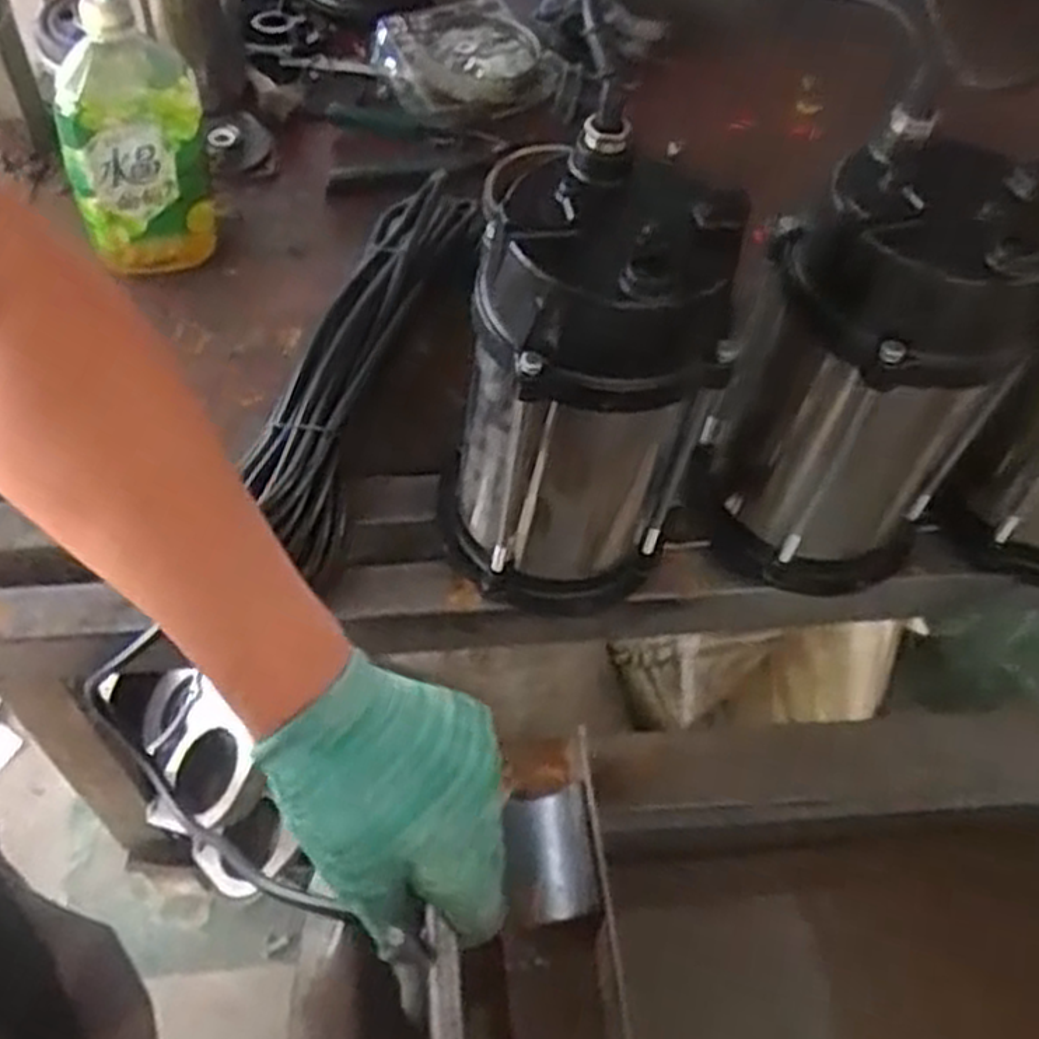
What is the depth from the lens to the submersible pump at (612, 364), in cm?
58.3
